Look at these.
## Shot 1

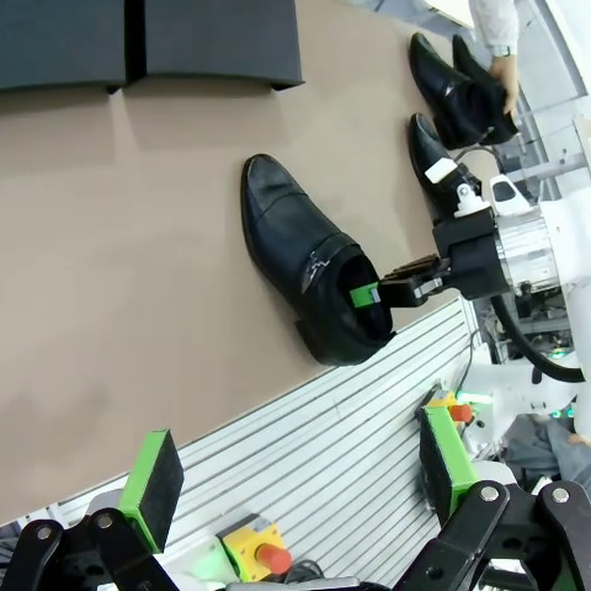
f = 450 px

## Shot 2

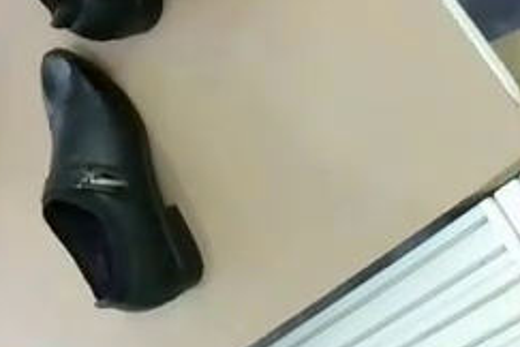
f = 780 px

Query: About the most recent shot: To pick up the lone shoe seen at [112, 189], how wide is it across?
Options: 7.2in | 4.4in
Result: 4.4in
